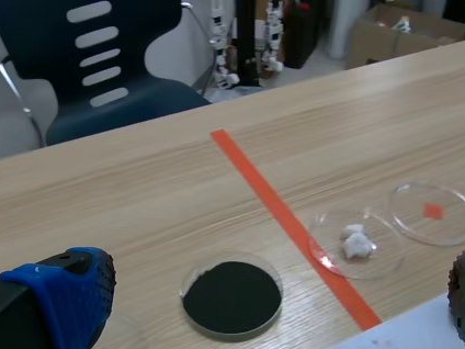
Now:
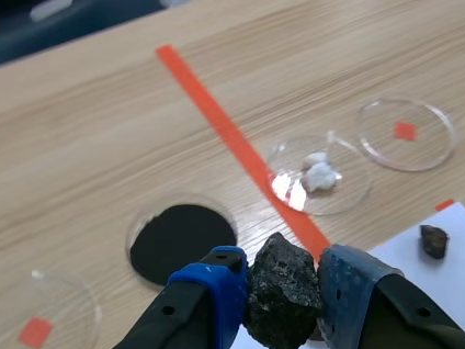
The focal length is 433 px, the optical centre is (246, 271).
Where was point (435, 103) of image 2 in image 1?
[460, 189]
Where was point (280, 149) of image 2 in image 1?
[320, 220]
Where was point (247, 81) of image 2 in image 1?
[291, 162]
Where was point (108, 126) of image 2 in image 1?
[167, 192]
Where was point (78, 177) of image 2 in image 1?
[139, 233]
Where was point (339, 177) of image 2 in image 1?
[374, 247]
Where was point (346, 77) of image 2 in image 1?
[378, 163]
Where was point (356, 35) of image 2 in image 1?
[387, 130]
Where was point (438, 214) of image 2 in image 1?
out of view
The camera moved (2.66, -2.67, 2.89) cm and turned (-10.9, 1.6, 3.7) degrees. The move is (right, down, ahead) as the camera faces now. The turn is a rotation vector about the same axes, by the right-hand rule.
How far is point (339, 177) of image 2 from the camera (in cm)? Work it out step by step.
Match in image 1: (374, 247)
Lens distortion: small
Corrected for the turn = (374, 247) rotated by (10.9, -1.6, -3.7) degrees = (360, 155)
Parallax in y = 155 - 177 = -22 px
Pixels from centre = 155 - 271 = -116 px
Depth = (focal length * move down - pixels from centre * move ahead) / parallax = (433 * (-2.67) - (-116) * 2.89) / (-22) = (-1156.11 - (-335.24)) / (-22) = -820.87 / (-22) = 37.3 cm
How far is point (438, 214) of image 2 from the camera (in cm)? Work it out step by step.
Match in image 1: out of view, so can't triangulate
Depth: about 35.6 cm
